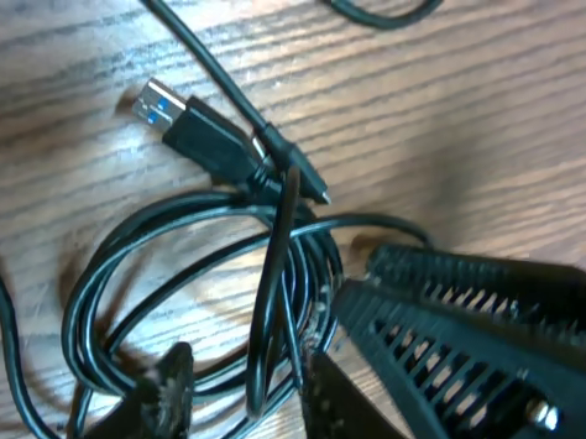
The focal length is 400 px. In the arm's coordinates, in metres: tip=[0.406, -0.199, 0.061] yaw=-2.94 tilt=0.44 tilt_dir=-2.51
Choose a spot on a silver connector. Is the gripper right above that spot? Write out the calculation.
Silver connector: at (160, 105)
Going straight down, the gripper lands at: (182, 267)
Error right in the image ≈ -0.006 m
Error up in the image ≈ 0.059 m
Image right, in the arm's axes = (cos(yaw), sin(yaw)) = (cos(-2.94), sin(-2.94)) = (-0.980, -0.200)
Image up, in the arm's axes = (-sin(yaw), cos(yaw)) = (0.200, -0.980)
Move = error right · image right + error up · image up = -0.006 · (-0.980, -0.200) + 0.059 · (0.200, -0.980) = (0.018, -0.057) m
New position = tip + move = (0.406, -0.199) + (0.018, -0.057) = (0.424, -0.256) m
Length of the move = √(0.018² + (-0.057)²) = 0.060 m
Lined up (within 0.02 m)? 0.060 ≥ 0.02, so no
